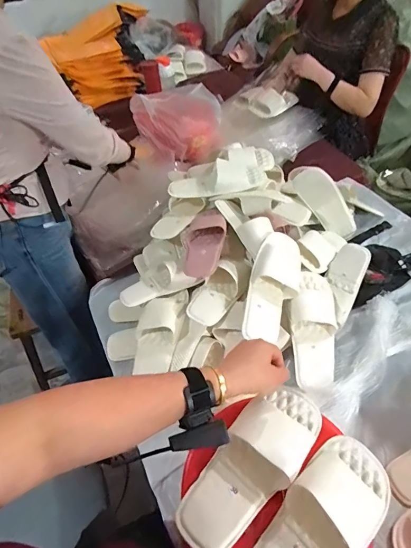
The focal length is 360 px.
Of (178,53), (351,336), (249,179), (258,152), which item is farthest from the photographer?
(178,53)

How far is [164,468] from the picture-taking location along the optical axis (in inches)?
28.05

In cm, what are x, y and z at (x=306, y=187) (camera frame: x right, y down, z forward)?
(29.7, -25.4, 105.2)

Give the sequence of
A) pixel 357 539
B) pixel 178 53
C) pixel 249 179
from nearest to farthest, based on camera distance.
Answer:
pixel 357 539
pixel 249 179
pixel 178 53

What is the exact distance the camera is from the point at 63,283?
3.349ft

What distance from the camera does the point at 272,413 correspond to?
494 millimetres

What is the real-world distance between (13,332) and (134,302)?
0.567 m

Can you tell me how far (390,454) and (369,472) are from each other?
303mm

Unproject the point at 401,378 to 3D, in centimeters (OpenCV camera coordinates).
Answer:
(43.5, 23.2, 79.3)

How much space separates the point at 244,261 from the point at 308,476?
525 millimetres

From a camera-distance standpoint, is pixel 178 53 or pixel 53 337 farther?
pixel 178 53

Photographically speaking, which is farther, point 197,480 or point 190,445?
point 197,480

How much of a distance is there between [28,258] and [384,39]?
4.494 feet

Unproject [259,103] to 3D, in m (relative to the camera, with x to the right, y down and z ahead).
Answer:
(0.206, -0.653, 1.372)

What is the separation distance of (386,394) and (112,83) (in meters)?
1.588

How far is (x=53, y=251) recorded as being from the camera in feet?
3.125

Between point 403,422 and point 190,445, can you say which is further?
point 403,422

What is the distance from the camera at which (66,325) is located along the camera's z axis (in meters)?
1.006

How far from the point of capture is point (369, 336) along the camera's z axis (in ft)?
2.744

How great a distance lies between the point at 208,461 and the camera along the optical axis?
485mm

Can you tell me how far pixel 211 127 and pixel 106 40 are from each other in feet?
2.490

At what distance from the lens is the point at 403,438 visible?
2.359 feet

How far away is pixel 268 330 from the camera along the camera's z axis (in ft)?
2.522
